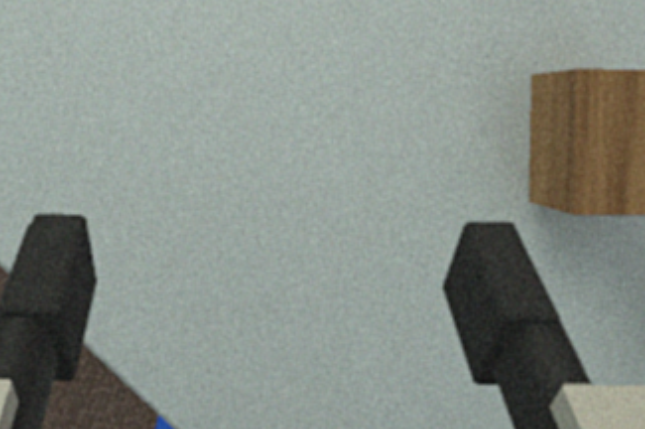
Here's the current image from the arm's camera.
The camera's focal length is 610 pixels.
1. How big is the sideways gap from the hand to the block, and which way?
Right: 3.9 inches.
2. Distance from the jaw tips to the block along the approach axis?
2.1 inches.
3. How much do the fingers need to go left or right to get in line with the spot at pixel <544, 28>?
Right: 3.8 inches.
